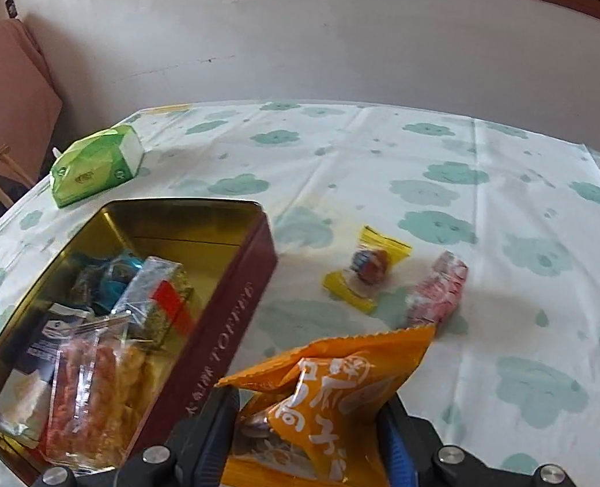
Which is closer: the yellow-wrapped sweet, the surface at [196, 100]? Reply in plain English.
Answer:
Of the yellow-wrapped sweet and the surface at [196, 100], nearest the camera position is the yellow-wrapped sweet.
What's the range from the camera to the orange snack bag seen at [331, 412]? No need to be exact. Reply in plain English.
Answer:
Looking through the camera, the orange snack bag seen at [331, 412] is about 3 inches away.
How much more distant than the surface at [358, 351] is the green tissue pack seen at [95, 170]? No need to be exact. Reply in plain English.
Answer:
Relative to the surface at [358, 351], the green tissue pack seen at [95, 170] is further back by 13 inches.
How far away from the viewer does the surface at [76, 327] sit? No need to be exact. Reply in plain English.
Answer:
The camera sees the surface at [76, 327] at a depth of 8 inches.
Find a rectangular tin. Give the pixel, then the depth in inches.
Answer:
[229, 320], 8 inches
